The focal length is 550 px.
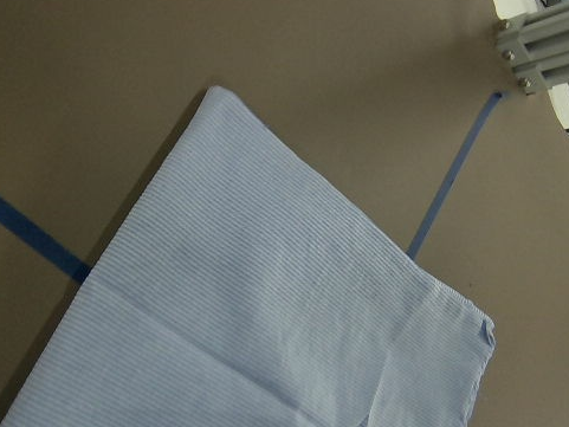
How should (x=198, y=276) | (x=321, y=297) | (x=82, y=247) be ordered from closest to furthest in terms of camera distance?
(x=82, y=247) < (x=198, y=276) < (x=321, y=297)

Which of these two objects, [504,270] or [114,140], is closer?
[114,140]

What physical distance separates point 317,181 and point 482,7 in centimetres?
25.3

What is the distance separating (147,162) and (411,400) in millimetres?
265

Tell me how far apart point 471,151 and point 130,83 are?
306 millimetres

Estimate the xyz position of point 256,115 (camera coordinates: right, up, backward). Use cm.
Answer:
(-1.8, 6.3, -35.4)

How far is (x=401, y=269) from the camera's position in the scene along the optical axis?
1.384 feet

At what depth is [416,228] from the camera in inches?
17.23

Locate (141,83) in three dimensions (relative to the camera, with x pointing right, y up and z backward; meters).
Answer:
(-0.082, 0.074, -0.310)

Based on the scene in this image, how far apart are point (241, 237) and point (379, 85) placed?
0.170 m

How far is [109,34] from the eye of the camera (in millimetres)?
301

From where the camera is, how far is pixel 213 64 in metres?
0.339

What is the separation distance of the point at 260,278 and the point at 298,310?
36mm

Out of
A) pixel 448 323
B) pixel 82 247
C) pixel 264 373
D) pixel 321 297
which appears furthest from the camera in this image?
pixel 448 323

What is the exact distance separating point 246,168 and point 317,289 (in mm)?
96

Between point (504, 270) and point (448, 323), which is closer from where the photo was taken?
point (448, 323)

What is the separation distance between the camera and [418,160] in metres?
0.444

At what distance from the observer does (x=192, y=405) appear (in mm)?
310

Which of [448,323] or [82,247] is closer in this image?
[82,247]

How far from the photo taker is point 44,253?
0.273 meters

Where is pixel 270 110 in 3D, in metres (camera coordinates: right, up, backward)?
(-0.009, 0.067, -0.361)

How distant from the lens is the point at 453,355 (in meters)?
0.451

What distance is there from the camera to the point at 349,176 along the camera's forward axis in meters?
0.399
